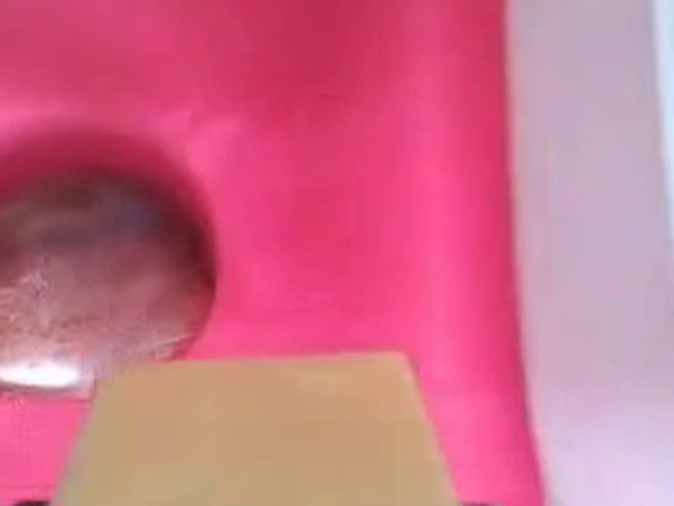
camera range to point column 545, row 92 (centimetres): 20.8
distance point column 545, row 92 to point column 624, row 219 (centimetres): 4.3
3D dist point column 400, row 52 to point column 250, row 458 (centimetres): 14.2
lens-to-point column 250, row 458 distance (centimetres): 10.6
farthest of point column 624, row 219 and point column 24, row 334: point column 24, row 334
